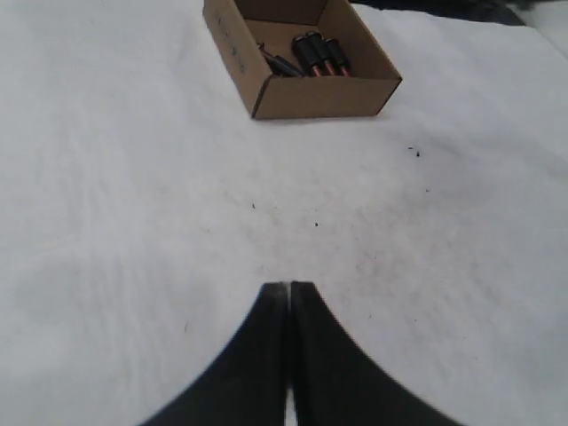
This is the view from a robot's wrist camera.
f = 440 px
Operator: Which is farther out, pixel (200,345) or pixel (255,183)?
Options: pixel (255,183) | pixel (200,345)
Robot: pixel (255,183)
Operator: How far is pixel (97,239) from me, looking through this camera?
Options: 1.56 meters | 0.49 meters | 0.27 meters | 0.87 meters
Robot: 0.27 meters
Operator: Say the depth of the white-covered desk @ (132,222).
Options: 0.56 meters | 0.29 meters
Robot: 0.29 meters
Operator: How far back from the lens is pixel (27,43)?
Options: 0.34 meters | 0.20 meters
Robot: 0.34 meters
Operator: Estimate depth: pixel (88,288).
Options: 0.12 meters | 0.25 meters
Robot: 0.25 meters
